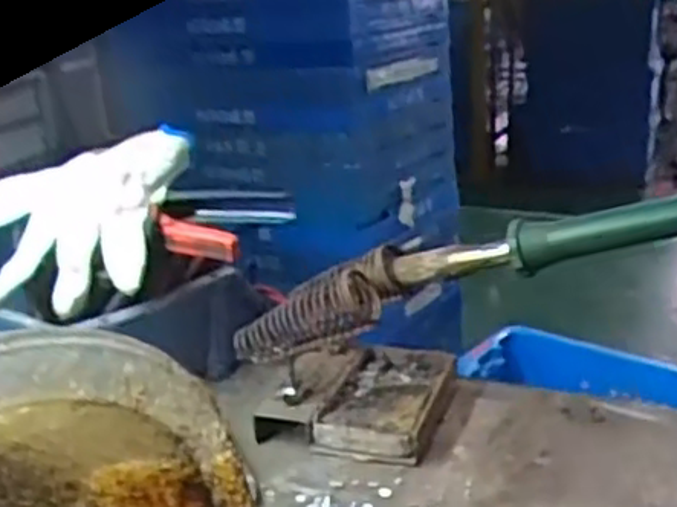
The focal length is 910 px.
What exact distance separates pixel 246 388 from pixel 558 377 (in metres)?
0.58

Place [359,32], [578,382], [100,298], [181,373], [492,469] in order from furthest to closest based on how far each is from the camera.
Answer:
1. [359,32]
2. [578,382]
3. [100,298]
4. [492,469]
5. [181,373]

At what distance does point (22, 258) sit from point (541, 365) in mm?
688

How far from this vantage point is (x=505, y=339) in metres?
1.14

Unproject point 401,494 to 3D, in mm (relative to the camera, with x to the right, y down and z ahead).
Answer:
(35, 133, 504)

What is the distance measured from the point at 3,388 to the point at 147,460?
78 mm

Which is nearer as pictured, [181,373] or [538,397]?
[181,373]

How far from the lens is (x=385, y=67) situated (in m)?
1.64

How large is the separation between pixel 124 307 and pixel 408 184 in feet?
3.93

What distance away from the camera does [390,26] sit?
5.584 feet

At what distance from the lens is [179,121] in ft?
6.15

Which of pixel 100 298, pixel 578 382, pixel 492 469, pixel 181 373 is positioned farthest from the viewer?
pixel 578 382

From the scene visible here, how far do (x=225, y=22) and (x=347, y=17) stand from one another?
9.50 inches

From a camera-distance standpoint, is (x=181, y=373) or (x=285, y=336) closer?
(x=181, y=373)

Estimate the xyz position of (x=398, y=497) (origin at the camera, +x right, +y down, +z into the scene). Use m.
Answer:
(0.033, 0.134, 0.502)

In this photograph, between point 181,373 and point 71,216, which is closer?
point 181,373

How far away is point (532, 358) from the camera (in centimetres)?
111.2

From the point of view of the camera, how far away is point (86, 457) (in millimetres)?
313

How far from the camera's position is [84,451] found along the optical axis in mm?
310

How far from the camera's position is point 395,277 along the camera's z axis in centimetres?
57.4

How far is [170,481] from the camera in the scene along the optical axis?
1.052 ft

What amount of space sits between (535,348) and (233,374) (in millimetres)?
545

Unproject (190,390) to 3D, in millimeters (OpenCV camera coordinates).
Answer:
(-50, 46, 308)
